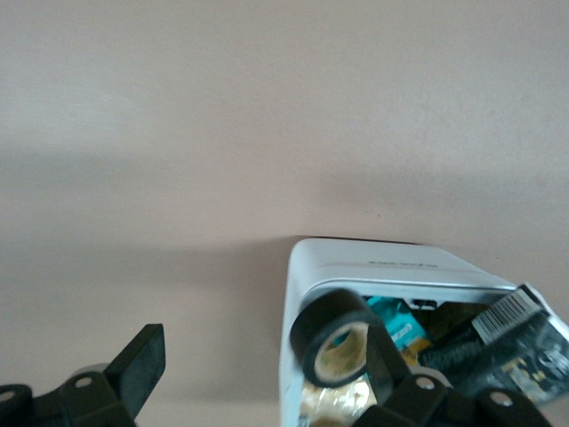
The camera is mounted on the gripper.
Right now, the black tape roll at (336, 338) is 39 mm from the gripper tips.
